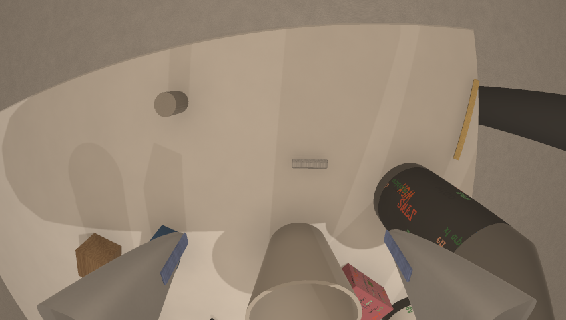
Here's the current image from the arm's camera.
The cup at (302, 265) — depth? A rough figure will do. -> 174 millimetres.
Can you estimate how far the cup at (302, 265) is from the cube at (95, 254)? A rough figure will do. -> 229 millimetres.
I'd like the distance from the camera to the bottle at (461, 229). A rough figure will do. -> 127 millimetres.
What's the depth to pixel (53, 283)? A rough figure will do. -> 293 millimetres.
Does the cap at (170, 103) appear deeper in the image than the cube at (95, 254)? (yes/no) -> No.
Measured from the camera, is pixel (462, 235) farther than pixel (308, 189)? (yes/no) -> No.
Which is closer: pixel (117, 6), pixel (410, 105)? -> Pixel (410, 105).
